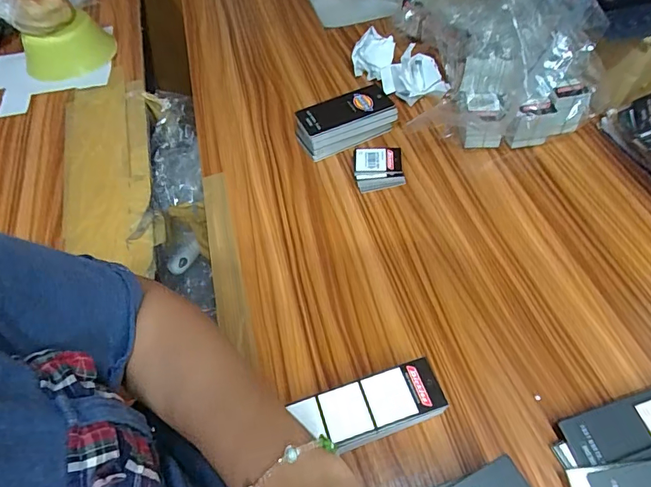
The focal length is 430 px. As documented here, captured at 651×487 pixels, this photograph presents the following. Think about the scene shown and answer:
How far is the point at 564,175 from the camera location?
1.543 feet

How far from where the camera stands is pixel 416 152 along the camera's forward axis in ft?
1.702

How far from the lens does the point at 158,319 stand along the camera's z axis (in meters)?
0.294

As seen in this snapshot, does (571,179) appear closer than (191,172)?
Yes

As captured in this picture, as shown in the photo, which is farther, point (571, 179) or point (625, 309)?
point (571, 179)

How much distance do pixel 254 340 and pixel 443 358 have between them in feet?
0.535

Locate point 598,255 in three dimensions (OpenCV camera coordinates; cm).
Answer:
(26.2, 1.2, 41.2)

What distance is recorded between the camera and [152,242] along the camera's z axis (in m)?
0.460

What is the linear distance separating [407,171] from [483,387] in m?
0.243

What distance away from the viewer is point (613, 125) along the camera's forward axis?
48.3 centimetres

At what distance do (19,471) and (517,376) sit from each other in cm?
32.9

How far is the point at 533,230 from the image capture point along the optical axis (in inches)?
16.91

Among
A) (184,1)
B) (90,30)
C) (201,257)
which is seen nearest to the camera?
(201,257)

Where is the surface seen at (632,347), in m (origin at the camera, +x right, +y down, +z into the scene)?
(0.256, 0.087, 0.358)

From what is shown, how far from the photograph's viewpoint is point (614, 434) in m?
0.305

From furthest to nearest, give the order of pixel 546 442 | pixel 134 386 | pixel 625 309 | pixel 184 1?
pixel 184 1
pixel 625 309
pixel 546 442
pixel 134 386

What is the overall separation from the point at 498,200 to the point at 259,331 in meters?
0.283

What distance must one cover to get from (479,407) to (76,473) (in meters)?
0.275

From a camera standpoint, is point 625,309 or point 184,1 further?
point 184,1

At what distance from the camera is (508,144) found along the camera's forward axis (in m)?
0.489

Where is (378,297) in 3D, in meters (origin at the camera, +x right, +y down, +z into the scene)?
(0.048, 0.049, 0.394)

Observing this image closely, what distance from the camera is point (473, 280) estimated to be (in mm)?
399

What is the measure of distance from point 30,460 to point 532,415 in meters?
0.321
